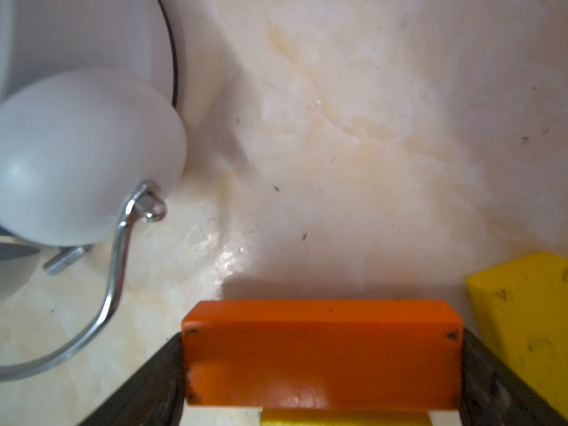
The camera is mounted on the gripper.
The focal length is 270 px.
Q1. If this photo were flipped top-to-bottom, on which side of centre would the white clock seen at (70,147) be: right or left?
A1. left

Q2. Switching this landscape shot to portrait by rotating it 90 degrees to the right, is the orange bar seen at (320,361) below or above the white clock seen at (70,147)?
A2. below

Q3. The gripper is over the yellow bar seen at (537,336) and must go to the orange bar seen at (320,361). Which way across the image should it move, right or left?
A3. left

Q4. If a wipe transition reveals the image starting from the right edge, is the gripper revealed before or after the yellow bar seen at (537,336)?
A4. after

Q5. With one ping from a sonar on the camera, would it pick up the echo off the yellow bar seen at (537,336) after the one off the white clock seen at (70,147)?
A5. yes

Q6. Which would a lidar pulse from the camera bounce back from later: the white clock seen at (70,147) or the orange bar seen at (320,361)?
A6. the orange bar

